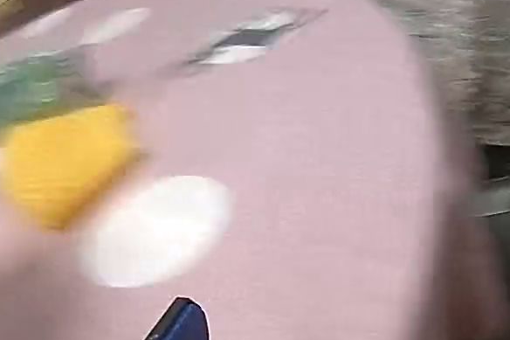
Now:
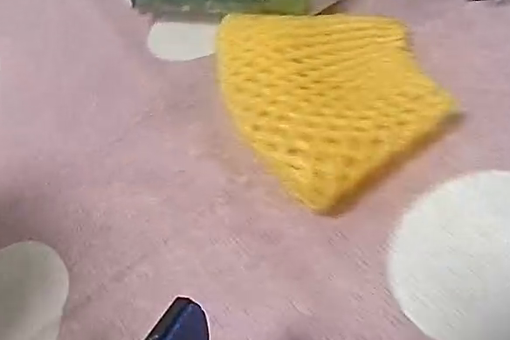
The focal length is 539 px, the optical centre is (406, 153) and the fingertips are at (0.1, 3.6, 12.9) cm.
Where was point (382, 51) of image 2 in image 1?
[103, 124]
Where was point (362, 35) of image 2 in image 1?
[94, 118]
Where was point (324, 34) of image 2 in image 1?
[68, 123]
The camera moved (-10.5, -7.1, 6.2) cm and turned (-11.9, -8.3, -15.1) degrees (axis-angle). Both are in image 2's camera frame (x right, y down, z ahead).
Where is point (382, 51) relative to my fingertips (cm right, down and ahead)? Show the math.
Same point in image 1: (103, 124)
Lens distortion: too large to triangulate
Estimated depth: about 22.0 cm
Right of the camera = (x - centre x) * depth / focal length = (382 - 406) * 22.0 / 539 = -1.0 cm
Down from the camera = (y - centre y) * depth / focal length = (51 - 153) * 22.0 / 539 = -4.2 cm
From the fingertips = (right, down, depth) - fingertips = (-1.0, -4.2, 22.0) - (0.1, 3.6, 12.9) = (-1.1, -7.8, 9.1) cm
Would the fingertips close on that exact spot? no
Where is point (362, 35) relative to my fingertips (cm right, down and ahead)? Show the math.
Same point in image 1: (94, 118)
Lens distortion: too large to triangulate
Estimated depth: about 22.6 cm
Right of the camera: about -1.9 cm
Down from the camera: about -5.1 cm
From the fingertips = (right, down, depth) - fingertips = (-1.9, -5.1, 22.6) - (0.1, 3.6, 12.9) = (-2.0, -8.7, 9.7) cm
Would the fingertips close on that exact spot? no
